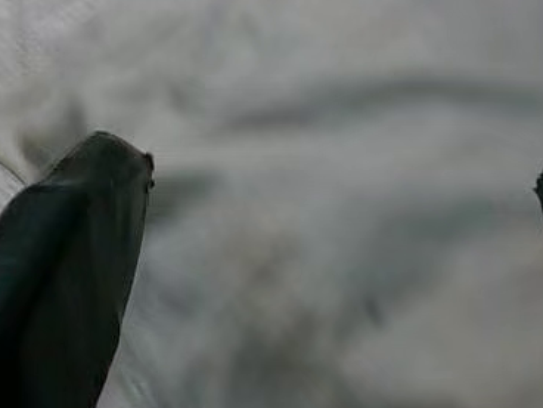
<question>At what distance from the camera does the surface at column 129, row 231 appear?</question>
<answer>94 mm</answer>
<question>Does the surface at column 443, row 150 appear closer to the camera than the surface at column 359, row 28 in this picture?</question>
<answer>yes</answer>
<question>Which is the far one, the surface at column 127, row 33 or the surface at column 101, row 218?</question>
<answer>the surface at column 127, row 33</answer>
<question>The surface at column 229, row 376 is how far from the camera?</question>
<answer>169 mm</answer>
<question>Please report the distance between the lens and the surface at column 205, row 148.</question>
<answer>187 mm</answer>
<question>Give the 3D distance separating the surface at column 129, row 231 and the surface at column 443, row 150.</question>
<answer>96 mm</answer>
